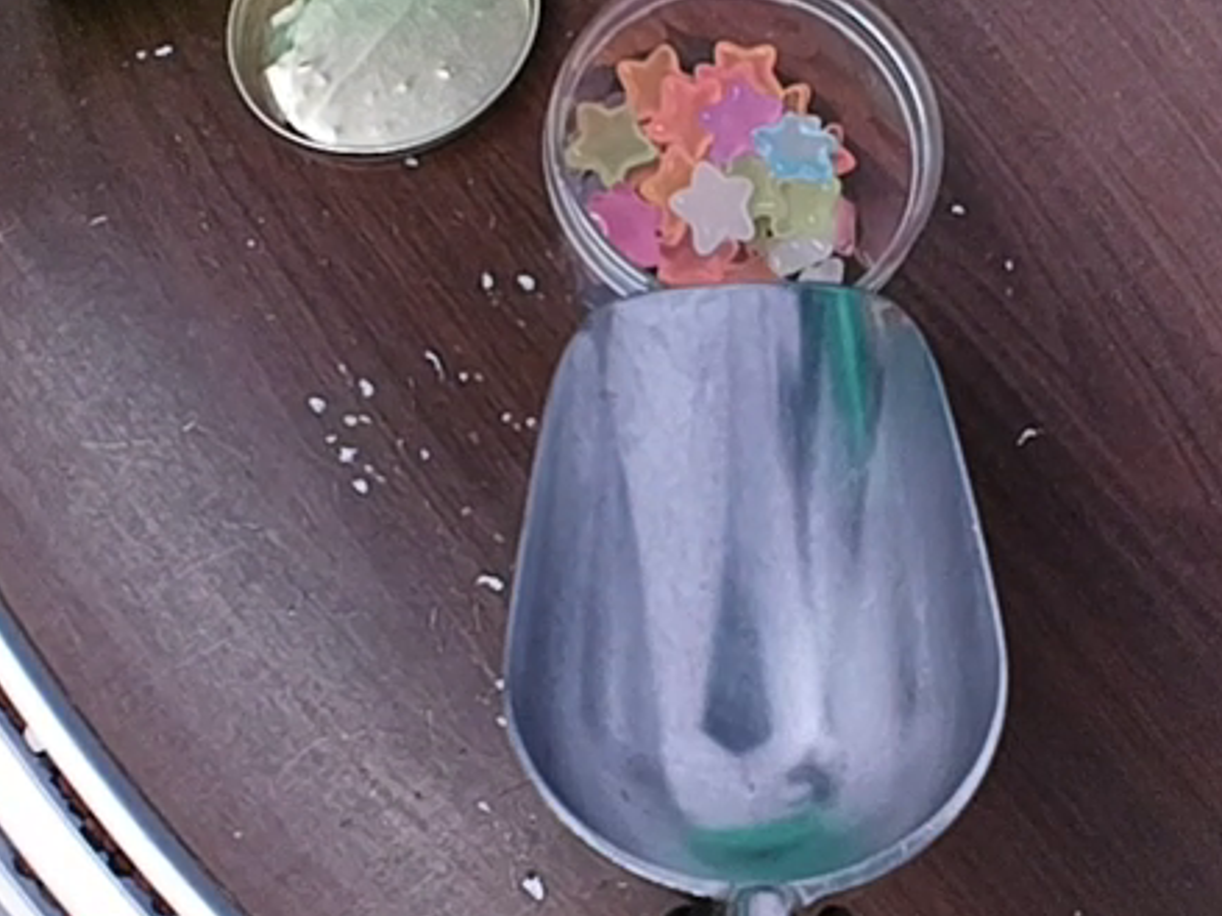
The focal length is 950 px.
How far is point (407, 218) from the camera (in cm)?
22.7
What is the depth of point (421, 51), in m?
0.23
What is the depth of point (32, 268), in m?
0.20
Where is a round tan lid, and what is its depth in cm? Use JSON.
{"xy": [385, 15], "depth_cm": 22.8}
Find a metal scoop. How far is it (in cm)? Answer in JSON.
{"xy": [752, 586], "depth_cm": 11.2}
